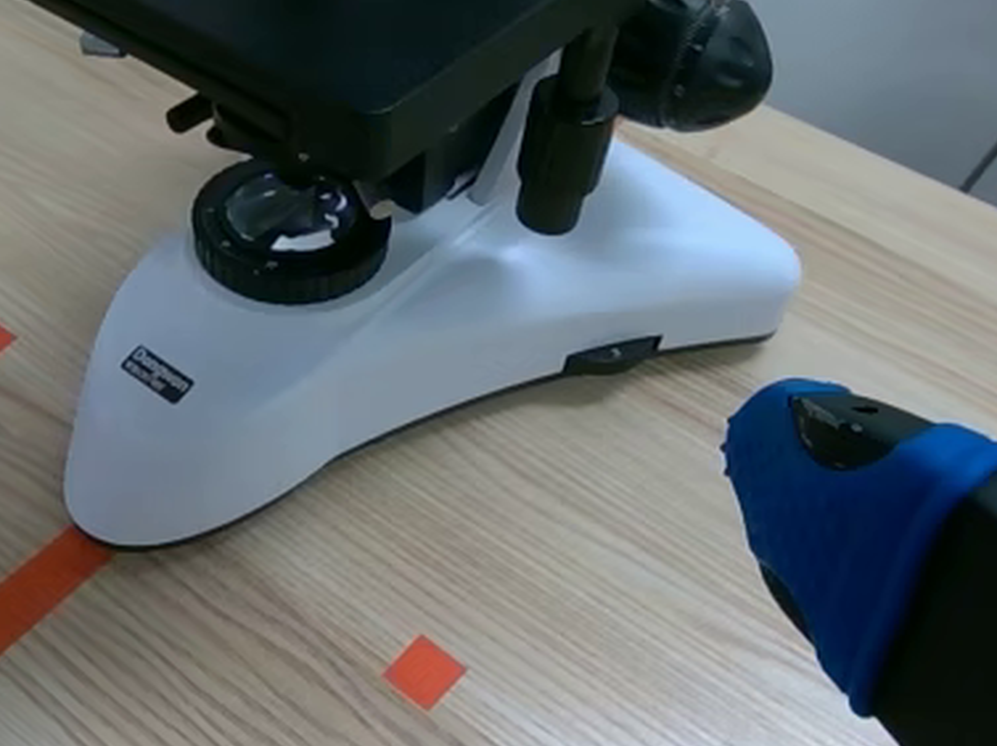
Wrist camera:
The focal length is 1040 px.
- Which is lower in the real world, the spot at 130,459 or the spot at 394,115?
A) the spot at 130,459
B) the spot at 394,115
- A
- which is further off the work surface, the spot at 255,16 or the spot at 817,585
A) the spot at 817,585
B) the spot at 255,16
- A
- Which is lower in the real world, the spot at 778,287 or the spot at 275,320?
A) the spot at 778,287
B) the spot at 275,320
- A
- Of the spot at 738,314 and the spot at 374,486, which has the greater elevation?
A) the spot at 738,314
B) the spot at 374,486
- A
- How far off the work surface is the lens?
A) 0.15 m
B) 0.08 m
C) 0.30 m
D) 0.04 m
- C
